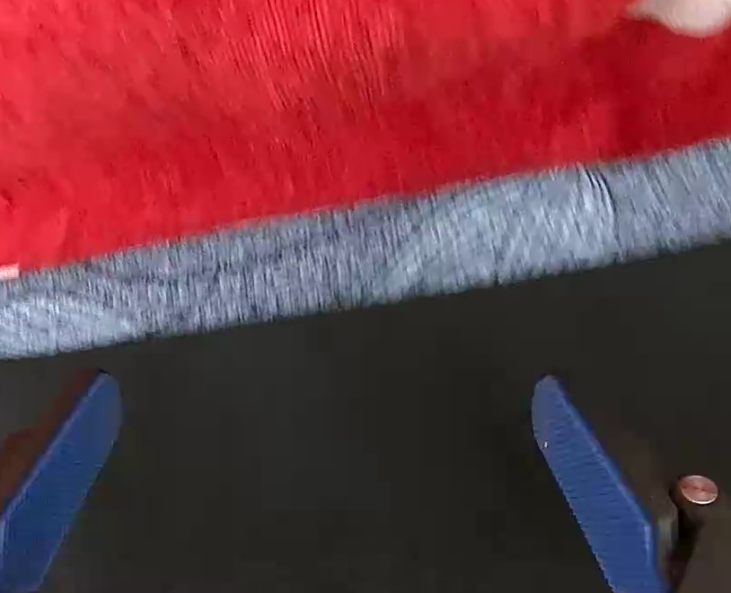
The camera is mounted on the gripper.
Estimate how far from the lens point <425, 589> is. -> 15.2 cm
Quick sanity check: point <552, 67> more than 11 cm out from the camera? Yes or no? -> yes
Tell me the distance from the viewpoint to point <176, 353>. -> 18.5 cm
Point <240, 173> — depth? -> 20.7 cm
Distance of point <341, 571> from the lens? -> 15.6 cm
